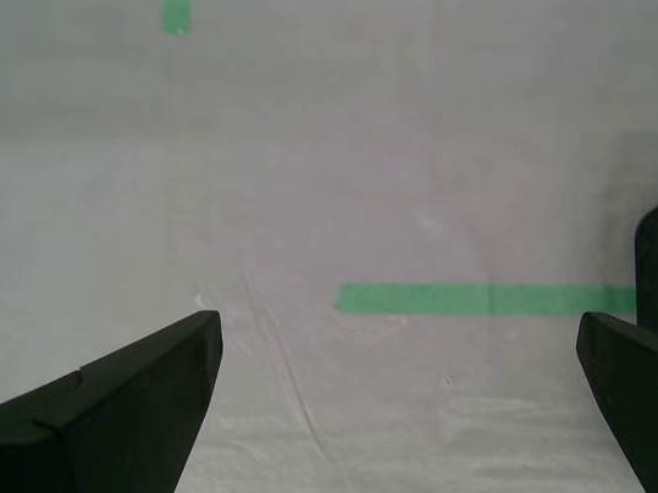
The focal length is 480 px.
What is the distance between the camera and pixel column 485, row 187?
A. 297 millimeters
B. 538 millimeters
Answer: A
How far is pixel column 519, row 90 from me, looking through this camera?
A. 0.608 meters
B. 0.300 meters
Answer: B
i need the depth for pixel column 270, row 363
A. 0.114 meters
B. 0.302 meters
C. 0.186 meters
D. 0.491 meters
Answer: B
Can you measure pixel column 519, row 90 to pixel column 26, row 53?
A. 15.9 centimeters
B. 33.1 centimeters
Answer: B
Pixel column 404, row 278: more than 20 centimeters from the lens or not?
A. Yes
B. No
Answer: A
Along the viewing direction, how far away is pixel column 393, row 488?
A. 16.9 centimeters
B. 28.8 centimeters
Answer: B
